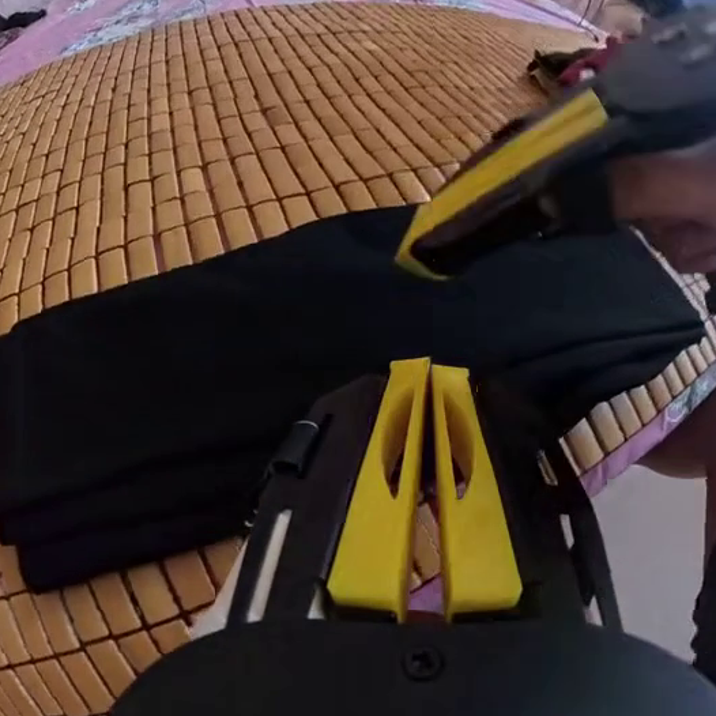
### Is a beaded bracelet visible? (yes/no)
No

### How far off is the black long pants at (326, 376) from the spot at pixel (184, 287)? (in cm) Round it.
11

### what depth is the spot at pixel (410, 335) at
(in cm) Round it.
23

